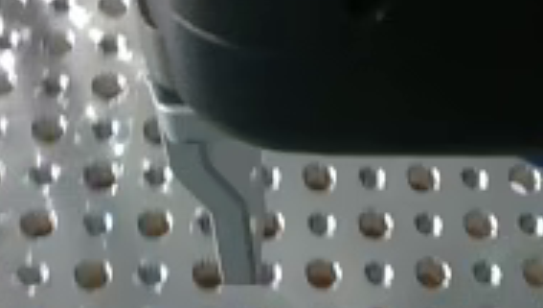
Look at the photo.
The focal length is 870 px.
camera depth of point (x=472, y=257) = 8.7 inches
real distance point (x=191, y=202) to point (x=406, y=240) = 2.2 inches
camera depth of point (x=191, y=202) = 9.0 inches
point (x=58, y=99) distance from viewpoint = 9.6 inches
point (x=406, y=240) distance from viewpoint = 8.8 inches
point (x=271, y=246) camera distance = 8.8 inches
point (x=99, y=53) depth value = 9.9 inches
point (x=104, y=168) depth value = 9.2 inches
